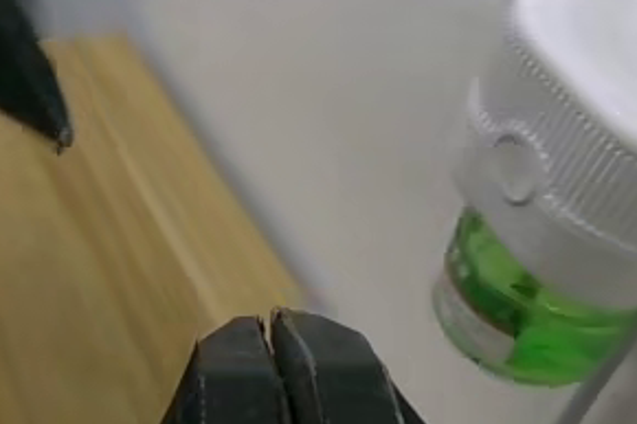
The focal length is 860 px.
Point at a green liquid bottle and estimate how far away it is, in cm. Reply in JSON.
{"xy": [517, 328], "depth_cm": 20.2}
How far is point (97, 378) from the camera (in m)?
0.409
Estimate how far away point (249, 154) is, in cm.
50.5
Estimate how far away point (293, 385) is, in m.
0.079
